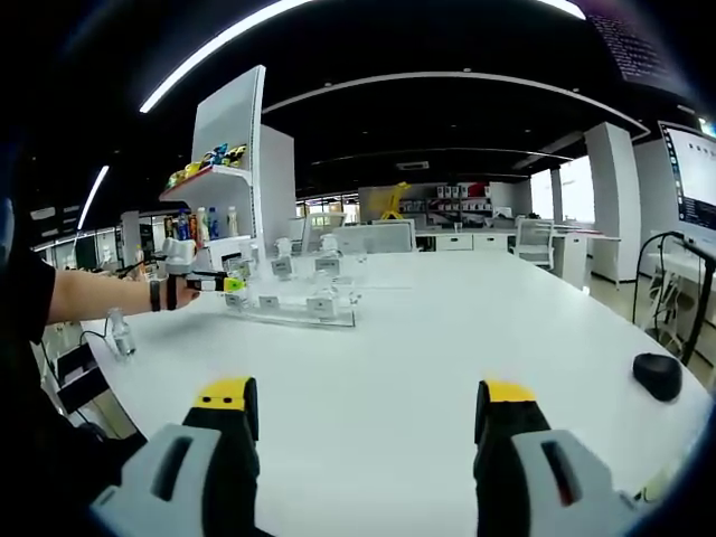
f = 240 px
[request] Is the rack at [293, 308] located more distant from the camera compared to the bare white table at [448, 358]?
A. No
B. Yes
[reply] B. Yes
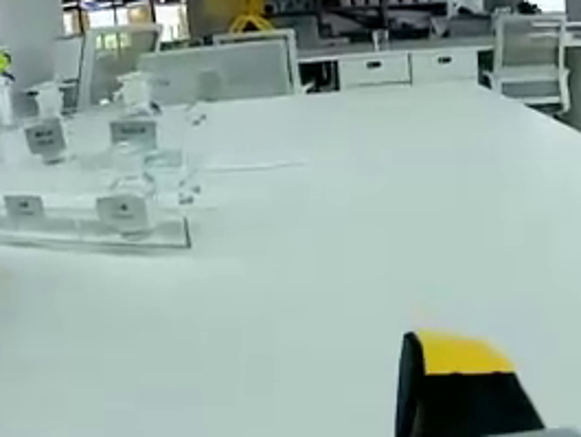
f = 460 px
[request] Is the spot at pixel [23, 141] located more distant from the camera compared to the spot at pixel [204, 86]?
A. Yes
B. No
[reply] B. No
